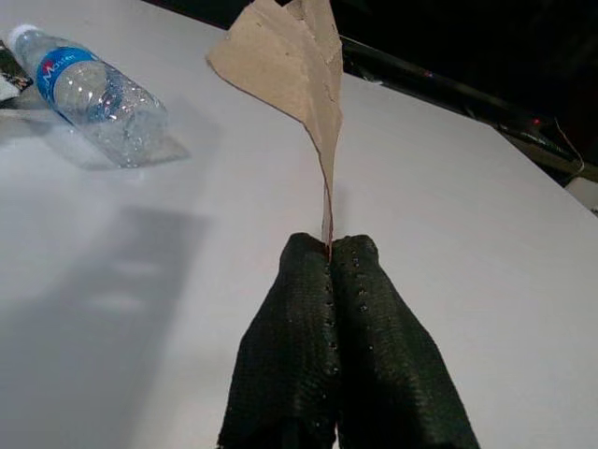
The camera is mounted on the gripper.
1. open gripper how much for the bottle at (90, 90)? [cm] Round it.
5
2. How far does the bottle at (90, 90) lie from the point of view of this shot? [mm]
261
